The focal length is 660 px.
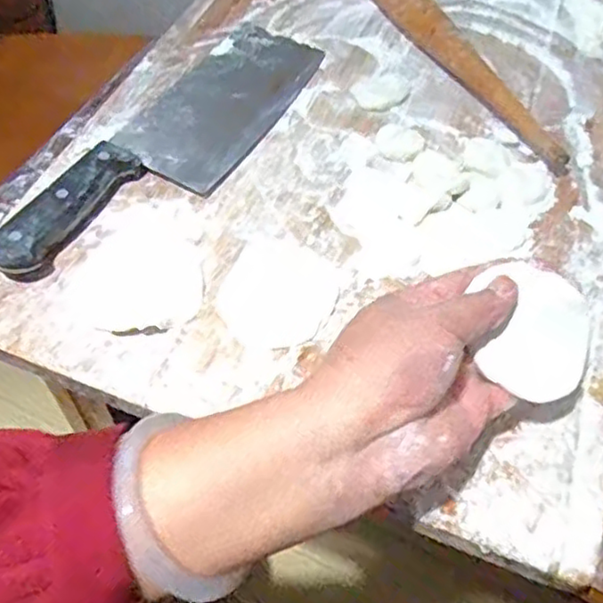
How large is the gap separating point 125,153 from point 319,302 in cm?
17.6

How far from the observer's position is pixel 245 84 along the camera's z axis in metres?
0.523

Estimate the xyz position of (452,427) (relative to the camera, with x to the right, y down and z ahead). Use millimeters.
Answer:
(64, 54, 292)

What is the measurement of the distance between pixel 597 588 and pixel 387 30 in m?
0.450

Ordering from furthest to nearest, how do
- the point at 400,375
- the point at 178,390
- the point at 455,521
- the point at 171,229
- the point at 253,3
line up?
1. the point at 253,3
2. the point at 171,229
3. the point at 178,390
4. the point at 455,521
5. the point at 400,375

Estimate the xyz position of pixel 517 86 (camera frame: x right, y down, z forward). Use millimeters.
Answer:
(173, -172, 529)

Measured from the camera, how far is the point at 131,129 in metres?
0.483

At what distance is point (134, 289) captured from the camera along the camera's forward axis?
40.1 cm

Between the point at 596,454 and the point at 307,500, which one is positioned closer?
the point at 307,500

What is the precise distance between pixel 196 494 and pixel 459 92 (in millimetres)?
393

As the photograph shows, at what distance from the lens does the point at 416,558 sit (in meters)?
1.113

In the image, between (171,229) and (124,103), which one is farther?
(124,103)

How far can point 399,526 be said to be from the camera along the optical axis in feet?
3.703

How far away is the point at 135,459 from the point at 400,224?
0.792 ft

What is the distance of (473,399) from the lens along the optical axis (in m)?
0.320

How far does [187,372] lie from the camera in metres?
0.379

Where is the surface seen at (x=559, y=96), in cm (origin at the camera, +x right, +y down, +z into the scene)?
(20.6, -16.4, 52.9)

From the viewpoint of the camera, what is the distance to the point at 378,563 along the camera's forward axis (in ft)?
3.659

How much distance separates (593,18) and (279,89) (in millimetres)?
302

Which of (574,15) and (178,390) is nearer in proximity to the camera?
(178,390)

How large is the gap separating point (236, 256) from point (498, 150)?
21.1cm

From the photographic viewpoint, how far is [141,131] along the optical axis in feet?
1.572

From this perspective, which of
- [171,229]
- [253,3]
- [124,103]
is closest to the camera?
[171,229]
